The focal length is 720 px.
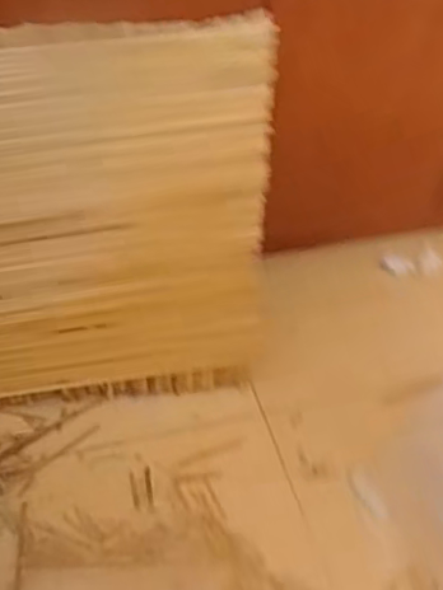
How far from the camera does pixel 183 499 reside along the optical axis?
0.922m

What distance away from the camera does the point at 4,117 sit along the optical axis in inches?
28.40

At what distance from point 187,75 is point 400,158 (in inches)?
13.93

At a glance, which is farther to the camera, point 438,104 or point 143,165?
point 438,104

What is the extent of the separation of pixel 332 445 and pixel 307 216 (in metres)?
0.319

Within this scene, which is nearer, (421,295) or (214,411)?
(214,411)

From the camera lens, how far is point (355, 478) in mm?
968

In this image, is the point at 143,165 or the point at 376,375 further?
the point at 376,375

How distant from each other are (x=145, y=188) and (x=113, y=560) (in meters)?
0.434

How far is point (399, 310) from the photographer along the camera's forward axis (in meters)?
1.131

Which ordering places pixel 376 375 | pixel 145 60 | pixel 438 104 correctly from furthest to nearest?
pixel 376 375, pixel 438 104, pixel 145 60

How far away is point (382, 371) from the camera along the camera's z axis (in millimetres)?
1070

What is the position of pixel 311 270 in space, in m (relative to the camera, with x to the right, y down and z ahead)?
(0.141, -0.041, 1.161)

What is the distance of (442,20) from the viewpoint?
0.821 meters

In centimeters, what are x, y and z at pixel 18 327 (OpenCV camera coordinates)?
(-24.7, 4.0, 87.2)

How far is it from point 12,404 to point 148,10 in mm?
530

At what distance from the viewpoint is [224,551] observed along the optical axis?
2.934ft

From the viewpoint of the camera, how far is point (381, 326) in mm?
1111

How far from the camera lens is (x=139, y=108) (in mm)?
769

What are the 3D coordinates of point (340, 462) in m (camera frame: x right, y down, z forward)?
(0.153, 0.215, 0.981)

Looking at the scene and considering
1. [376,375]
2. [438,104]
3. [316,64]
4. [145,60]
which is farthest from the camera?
[376,375]

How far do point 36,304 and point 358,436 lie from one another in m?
0.463

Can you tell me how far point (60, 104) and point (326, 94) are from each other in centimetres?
32.1
